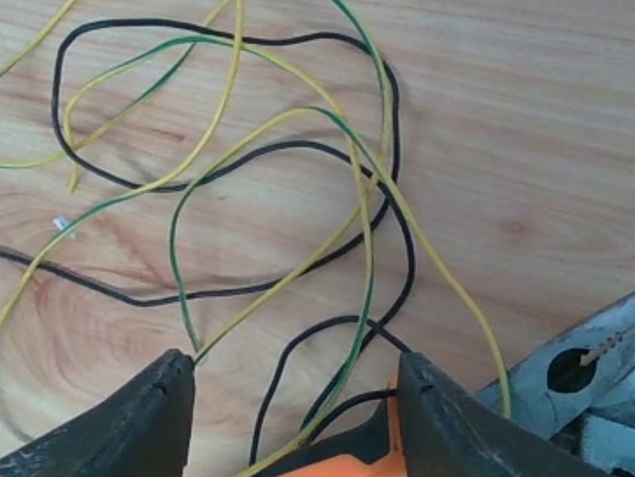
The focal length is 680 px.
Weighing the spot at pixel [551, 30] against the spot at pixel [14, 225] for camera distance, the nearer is the spot at pixel [551, 30].
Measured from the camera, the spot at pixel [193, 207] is 20.4 cm away.
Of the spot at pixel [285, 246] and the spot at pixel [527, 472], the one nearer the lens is the spot at pixel [527, 472].
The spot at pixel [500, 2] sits 19.0 cm from the camera.
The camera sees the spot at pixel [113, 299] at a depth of 20.5 cm.
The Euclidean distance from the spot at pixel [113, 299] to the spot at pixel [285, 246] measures 5.7 cm.
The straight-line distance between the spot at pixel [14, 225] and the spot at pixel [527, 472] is 19.0 cm.
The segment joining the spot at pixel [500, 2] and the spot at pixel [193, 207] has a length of 10.4 cm.
